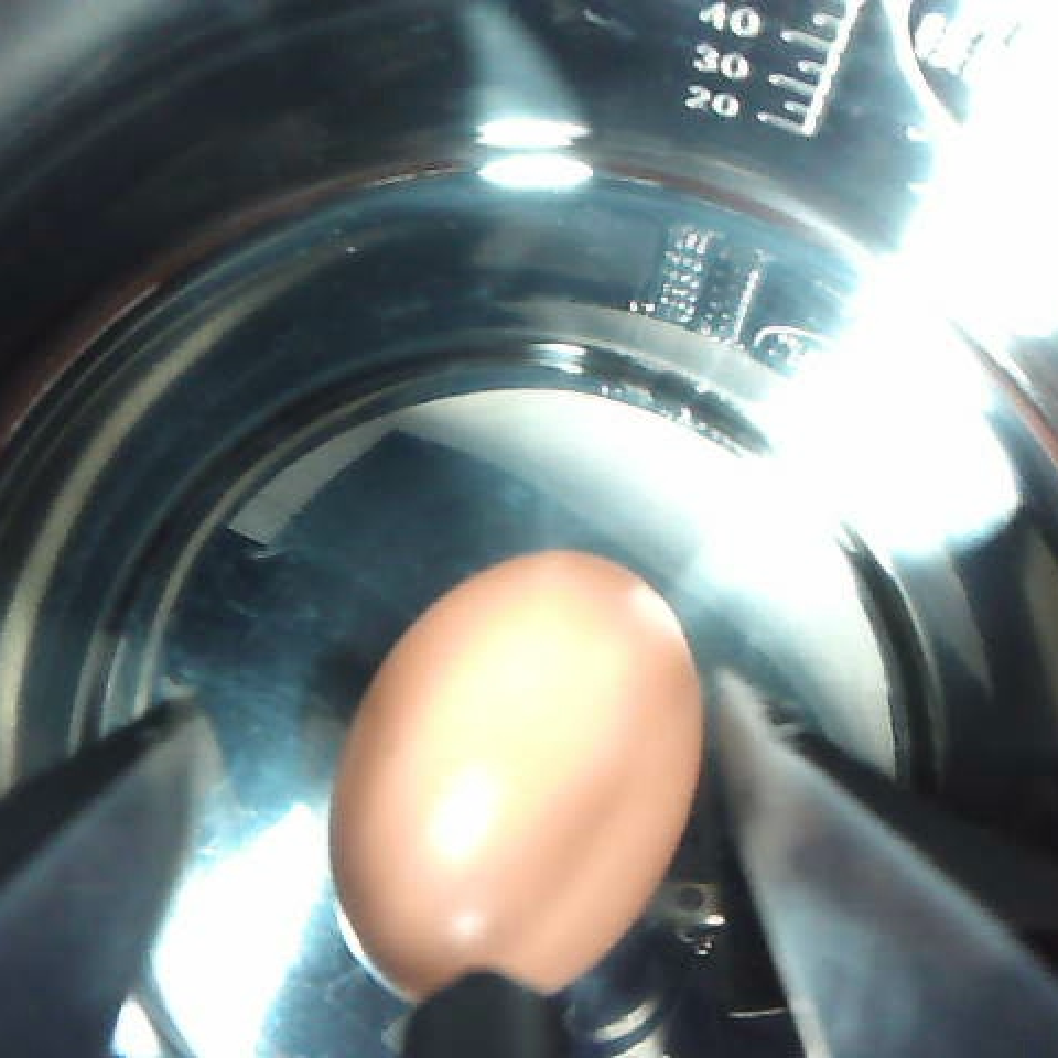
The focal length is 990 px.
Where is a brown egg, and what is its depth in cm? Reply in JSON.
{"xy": [521, 770], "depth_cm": 11.0}
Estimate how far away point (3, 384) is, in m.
0.14
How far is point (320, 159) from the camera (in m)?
0.14
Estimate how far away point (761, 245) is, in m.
0.14
